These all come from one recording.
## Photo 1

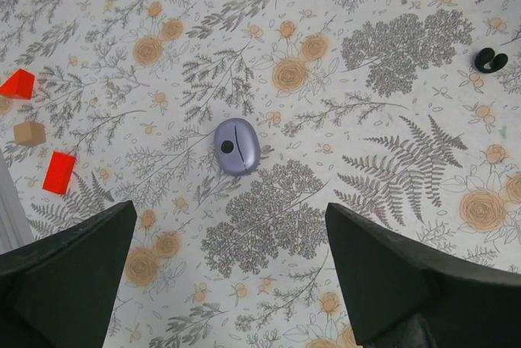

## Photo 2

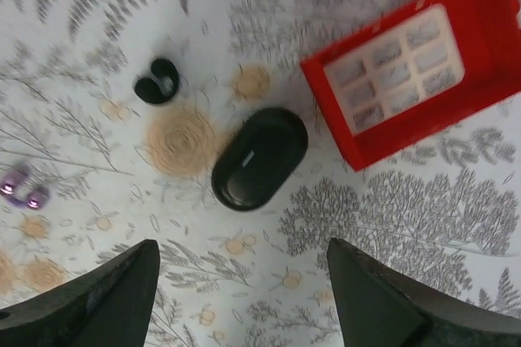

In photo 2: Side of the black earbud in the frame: left.
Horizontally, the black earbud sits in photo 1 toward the right.
